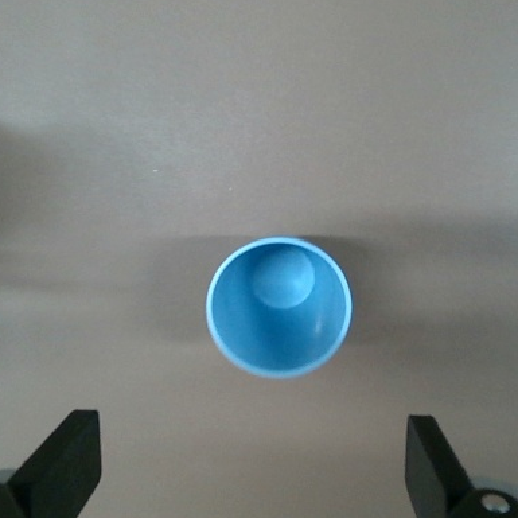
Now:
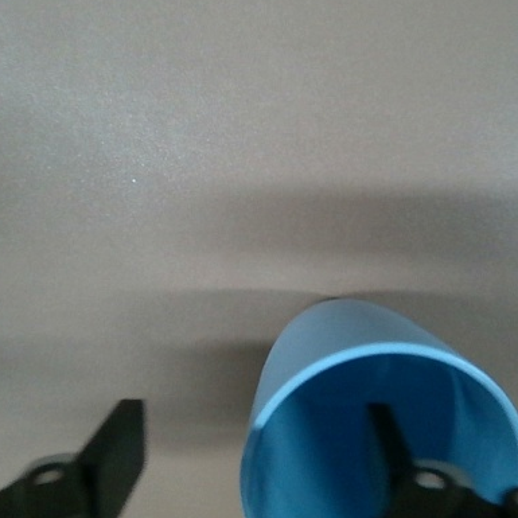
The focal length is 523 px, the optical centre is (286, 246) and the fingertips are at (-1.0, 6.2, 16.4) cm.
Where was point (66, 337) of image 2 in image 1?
[115, 267]
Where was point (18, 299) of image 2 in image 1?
[85, 245]
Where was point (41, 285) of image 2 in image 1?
[99, 236]
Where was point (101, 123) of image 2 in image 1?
[135, 136]
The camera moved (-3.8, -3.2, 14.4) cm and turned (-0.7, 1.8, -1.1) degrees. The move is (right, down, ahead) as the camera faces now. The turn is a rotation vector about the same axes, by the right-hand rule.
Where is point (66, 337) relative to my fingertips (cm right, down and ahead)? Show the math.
Match in image 1: (115, 267)
Lens distortion: small
With the camera's turn undone = (115, 267) rotated by (0.7, -1.8, 1.1) degrees = (96, 257)
Disparity in y = 257 - 337 = -80 px
Pixels from centre = 257 - 246 = 11 px
Depth = (focal length × move down - pixels from centre × move ahead) / disparity = (523 × (-3.2) - 11 × 14.4) / (-80) = (-1673.6 - 158.4) / (-80) = -1832 / (-80) = 22.9 cm
Right of the camera = (x - centre x) × depth / focal length = (66 - 286) × 22.9 / 523 = -9.6 cm
Down from the camera = (y - centre y) × depth / focal length = (337 - 246) × 22.9 / 523 = 4.0 cm
Offset = (right, down, depth) - fingertips = (-9.6, 4.0, 22.9) - (-1.0, 6.2, 16.4) = (-8.6, -2.2, 6.5) cm
Is that point where the fingertips would close? no
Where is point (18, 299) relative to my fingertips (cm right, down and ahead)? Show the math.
Match in image 1: (85, 245)
Lens distortion: small
With the camera's turn undone = (85, 245) rotated by (0.7, -1.8, 1.1) degrees = (66, 234)
Disparity in y = 234 - 299 = -65 px
Pixels from centre = 234 - 246 = -12 px
Depth = (focal length × move down - pixels from centre × move ahead) / disparity = (523 × (-3.2) - (-12) × 14.4) / (-65) = (-1673.6 - (-172.8)) / (-65) = -1500.8 / (-65) = 23.1 cm
Right of the camera ≈ -12.0 cm
Down from the camera ≈ 2.3 cm
Offset = (right, down, depth) - fingertips = (-12.0, 2.3, 23.1) - (-1.0, 6.2, 16.4) = (-11.0, -3.9, 6.7) cm
Is that point where the fingertips would close? no
